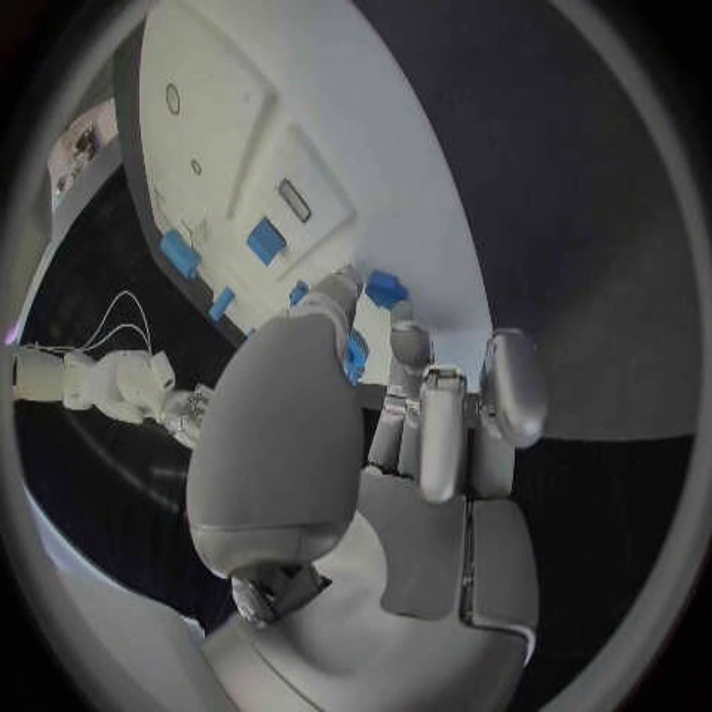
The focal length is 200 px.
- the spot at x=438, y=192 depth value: 3.1 inches.
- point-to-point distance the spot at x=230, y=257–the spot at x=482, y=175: 9.3 inches.
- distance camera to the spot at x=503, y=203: 2.7 inches.
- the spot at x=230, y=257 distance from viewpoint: 7.4 inches.
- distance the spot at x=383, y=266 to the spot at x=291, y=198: 2.7 inches.
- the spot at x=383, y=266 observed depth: 4.9 inches.
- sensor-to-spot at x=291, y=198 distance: 4.0 inches.
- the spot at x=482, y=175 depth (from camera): 2.6 inches.
